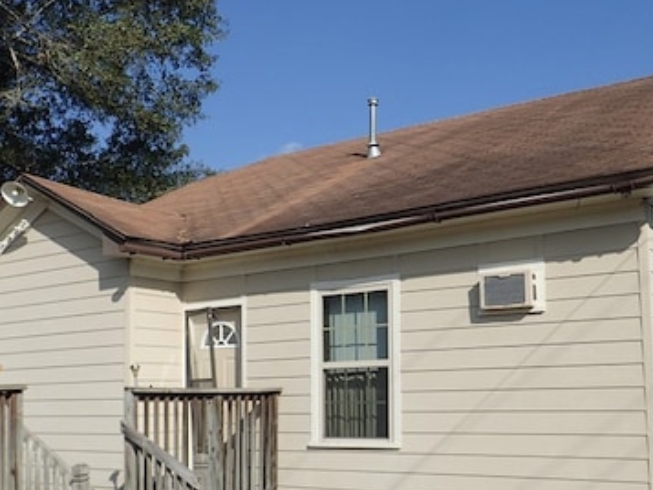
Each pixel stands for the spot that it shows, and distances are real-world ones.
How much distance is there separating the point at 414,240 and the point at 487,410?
1.65m

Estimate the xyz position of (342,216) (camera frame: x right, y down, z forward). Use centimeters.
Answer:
(16, -26, 767)

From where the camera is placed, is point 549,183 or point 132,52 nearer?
point 549,183

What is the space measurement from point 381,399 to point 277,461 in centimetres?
133

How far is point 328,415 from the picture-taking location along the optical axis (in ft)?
25.1

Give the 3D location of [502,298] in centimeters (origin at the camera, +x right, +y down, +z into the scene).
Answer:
(143, 44, 654)

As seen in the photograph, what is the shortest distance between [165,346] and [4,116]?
451 inches

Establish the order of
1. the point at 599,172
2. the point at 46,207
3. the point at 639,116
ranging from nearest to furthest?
the point at 599,172
the point at 639,116
the point at 46,207

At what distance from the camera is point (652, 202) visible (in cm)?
614

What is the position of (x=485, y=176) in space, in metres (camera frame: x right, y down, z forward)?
(1.44, -0.61, 7.36)

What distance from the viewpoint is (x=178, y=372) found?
8.70 meters

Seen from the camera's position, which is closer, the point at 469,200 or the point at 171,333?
the point at 469,200

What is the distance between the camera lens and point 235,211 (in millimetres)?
9743

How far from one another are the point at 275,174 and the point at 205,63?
8.57m

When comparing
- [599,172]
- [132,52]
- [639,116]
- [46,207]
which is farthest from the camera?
[132,52]

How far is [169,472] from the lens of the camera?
6.41 meters

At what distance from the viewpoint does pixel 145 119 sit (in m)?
18.7

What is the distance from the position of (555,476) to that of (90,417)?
4899 millimetres

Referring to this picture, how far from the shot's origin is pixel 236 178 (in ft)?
40.2

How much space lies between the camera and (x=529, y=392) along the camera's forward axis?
21.0 ft

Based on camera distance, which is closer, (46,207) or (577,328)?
(577,328)

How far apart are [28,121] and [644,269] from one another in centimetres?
1648

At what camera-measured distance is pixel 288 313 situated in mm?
7999
